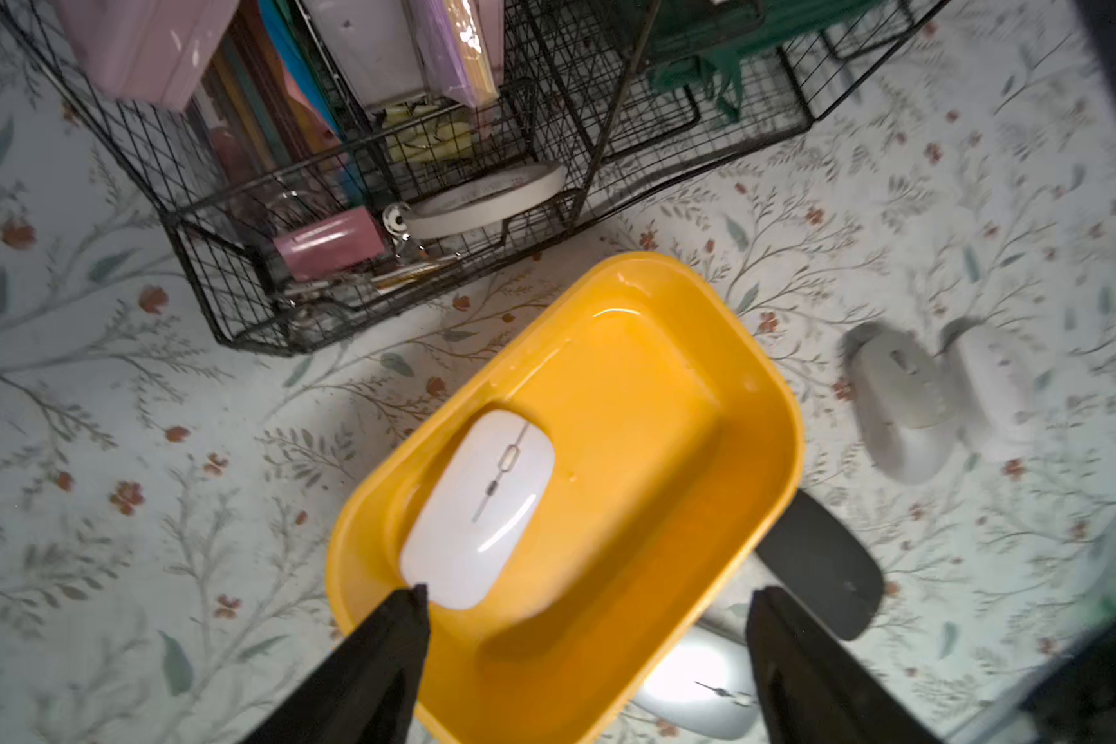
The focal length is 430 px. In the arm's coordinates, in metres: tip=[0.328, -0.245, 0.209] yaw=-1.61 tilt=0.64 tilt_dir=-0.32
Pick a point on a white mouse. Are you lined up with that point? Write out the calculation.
White mouse: pixel (478, 506)
Going straight down, the gripper lands at: (525, 499)
Offset right in the image: about -0.027 m
Offset up in the image: about -0.003 m
Image right, in the arm's axes = (cos(yaw), sin(yaw)) = (cos(-1.61), sin(-1.61)) = (-0.039, -0.999)
Image up, in the arm's axes = (-sin(yaw), cos(yaw)) = (0.999, -0.039)
Move = offset right * image right + offset up * image up = -0.027 * (-0.039, -0.999) + (-0.003) * (0.999, -0.039) = (-0.002, 0.027) m
New position = tip + move = (0.328, -0.245) + (-0.002, 0.027) = (0.326, -0.218) m
Distance to move = sqrt((-0.002)^2 + 0.027^2) = 0.027 m
Lined up (within 0.02 m)? 0.027 >= 0.02, so no
